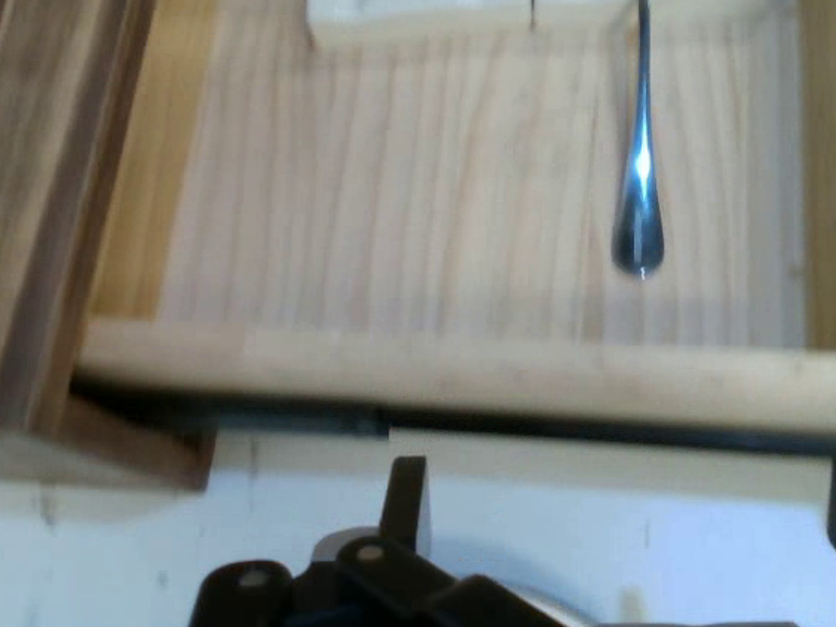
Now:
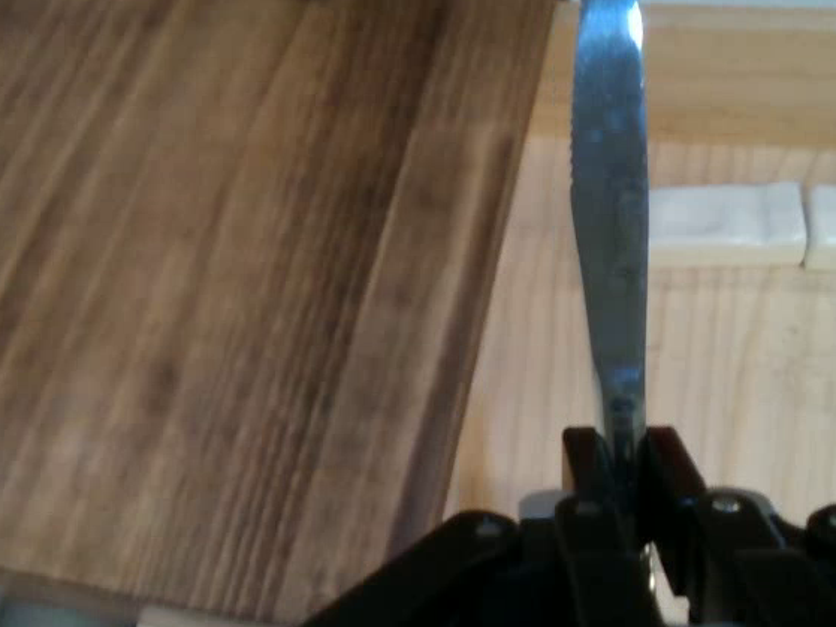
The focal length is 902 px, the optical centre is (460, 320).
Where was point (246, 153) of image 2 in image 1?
out of view
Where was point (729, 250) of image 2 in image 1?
[452, 12]
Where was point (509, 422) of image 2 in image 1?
[227, 222]
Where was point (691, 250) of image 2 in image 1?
[413, 16]
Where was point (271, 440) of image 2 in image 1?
out of view
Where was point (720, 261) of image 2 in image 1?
[446, 26]
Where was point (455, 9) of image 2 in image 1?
out of view
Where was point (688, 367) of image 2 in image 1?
[416, 144]
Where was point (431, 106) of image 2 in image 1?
out of view
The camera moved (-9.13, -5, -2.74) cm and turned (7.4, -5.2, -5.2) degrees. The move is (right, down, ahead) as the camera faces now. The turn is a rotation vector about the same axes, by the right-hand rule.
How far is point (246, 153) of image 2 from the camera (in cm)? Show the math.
Same point in image 1: out of view, so can't triangulate
Depth by eye ≈ 42.3 cm
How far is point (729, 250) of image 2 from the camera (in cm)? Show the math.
Same point in image 1: (452, 12)
Lens distortion: small
Without the rotation = (452, 12) rotated by (-7.4, 5.2, 5.2) degrees = (555, 140)
Shift in x = 555 - 729 = -174 px
Pixels from centre = 555 - 460 = 95 px
Depth = (focal length · move right - pixels from centre · move ahead) / shift = (902 · (-9.13) - 95 · (-2.74)) / (-174) = (-8235.26 - (-260.3)) / (-174) = -7974.96 / (-174) = 45.8 cm
